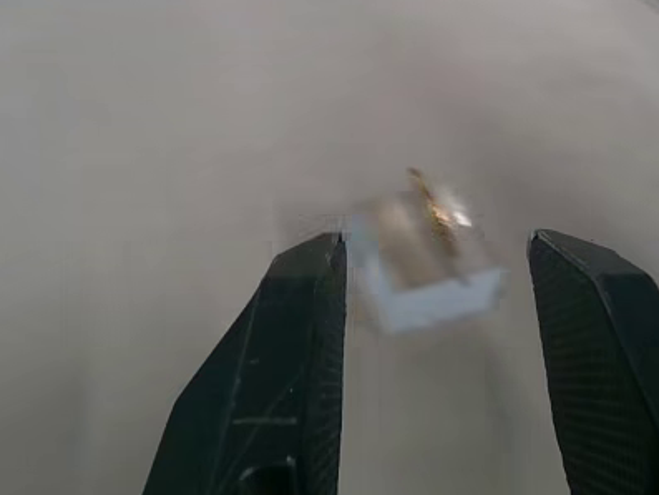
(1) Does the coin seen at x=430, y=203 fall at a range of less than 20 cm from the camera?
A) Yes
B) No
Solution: A)
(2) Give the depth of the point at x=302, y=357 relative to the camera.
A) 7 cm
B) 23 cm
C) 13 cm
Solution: A)
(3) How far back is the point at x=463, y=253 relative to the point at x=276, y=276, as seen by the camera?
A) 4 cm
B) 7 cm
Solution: B)
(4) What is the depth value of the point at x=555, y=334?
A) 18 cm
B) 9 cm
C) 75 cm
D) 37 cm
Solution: B)
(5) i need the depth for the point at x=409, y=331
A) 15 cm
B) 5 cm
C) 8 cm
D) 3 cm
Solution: A)
